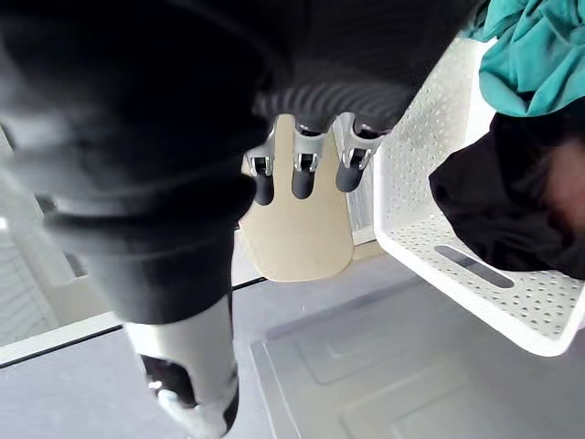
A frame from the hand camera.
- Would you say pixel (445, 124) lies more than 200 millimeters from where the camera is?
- Yep
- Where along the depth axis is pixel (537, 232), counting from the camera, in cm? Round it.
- 27 centimeters
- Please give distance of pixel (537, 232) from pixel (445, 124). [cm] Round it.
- 17 centimeters
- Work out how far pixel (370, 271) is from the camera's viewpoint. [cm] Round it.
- 65 centimeters
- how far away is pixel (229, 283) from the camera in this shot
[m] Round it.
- 0.07 meters
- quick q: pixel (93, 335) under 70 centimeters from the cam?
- Yep
